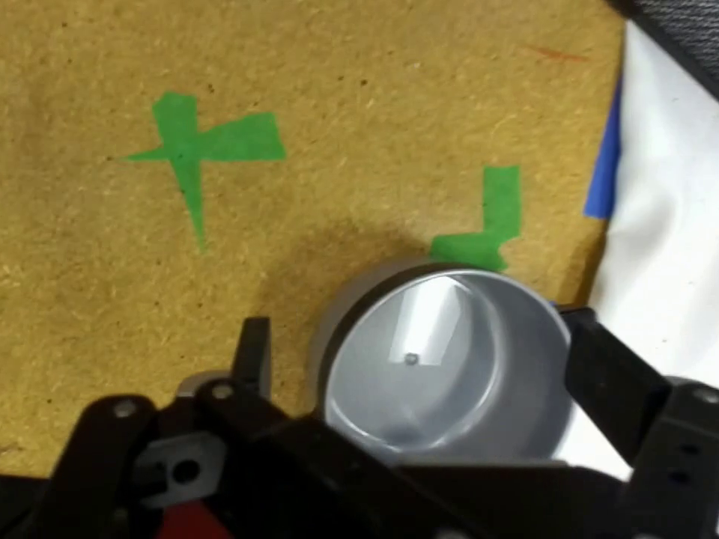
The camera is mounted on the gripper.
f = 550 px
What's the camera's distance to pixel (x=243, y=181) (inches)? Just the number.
10.4

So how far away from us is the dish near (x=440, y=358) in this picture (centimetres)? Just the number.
30.8

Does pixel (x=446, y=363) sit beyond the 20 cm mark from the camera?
yes

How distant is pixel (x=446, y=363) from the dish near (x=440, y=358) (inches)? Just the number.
0.2

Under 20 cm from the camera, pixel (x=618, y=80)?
no

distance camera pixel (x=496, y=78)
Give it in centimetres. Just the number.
28.4

